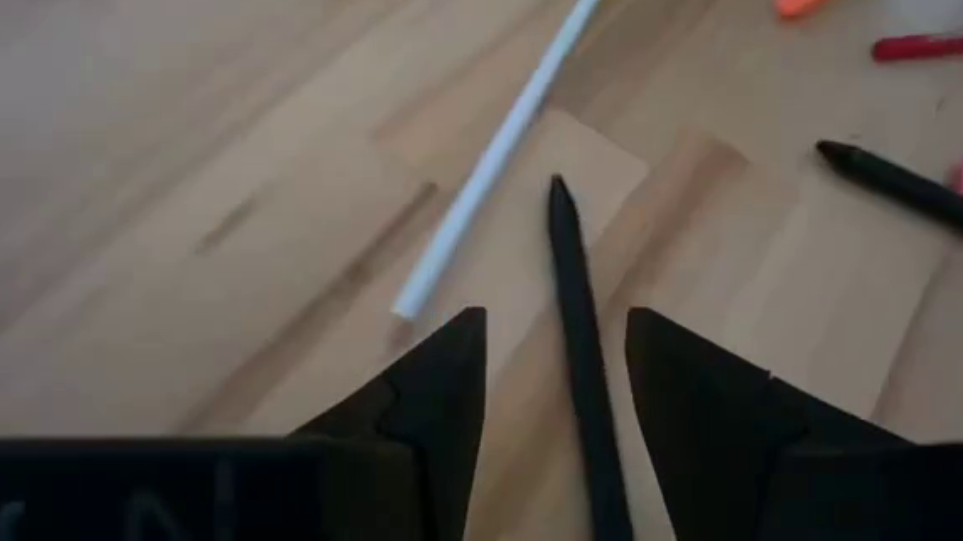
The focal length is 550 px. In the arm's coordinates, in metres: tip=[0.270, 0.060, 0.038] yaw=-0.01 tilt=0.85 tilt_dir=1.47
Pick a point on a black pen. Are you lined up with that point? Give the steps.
Black pen: at (860, 167)
Going straight down, the gripper lands at: (536, 393)
Gap right in the picture ≈ 0.110 m
Gap up in the picture ≈ 0.073 m
Picture right, in the arm's axes = (cos(yaw), sin(yaw)) = (cos(-0.01), sin(-0.01)) = (1.000, -0.010)
Picture up, in the arm's axes = (-sin(yaw), cos(yaw)) = (0.010, 1.000)
Move = gap right × picture right + gap up × picture up = 0.110 × (1.000, -0.010) + 0.073 × (0.010, 1.000) = (0.111, 0.072) m
New position = tip + move = (0.270, 0.060) + (0.111, 0.072) = (0.381, 0.132) m
Length of the move = √(0.111² + 0.072²) = 0.132 m
Lined up (within 0.02 m)? 0.132 ≥ 0.02, so no
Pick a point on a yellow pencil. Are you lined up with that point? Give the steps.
Yellow pencil: at (798, 2)
Going straight down, the gripper lands at: (536, 393)
Gap right in the picture ≈ 0.106 m
Gap up in the picture ≈ 0.149 m
Picture right, in the arm's axes = (cos(yaw), sin(yaw)) = (cos(-0.01), sin(-0.01)) = (1.000, -0.010)
Picture up, in the arm's axes = (-sin(yaw), cos(yaw)) = (0.010, 1.000)
Move = gap right × picture right + gap up × picture up = 0.106 × (1.000, -0.010) + 0.149 × (0.010, 1.000) = (0.107, 0.148) m
New position = tip + move = (0.270, 0.060) + (0.107, 0.148) = (0.377, 0.208) m
Length of the move = √(0.107² + 0.148²) = 0.183 m
Lined up (within 0.02 m)? 0.183 ≥ 0.02, so no
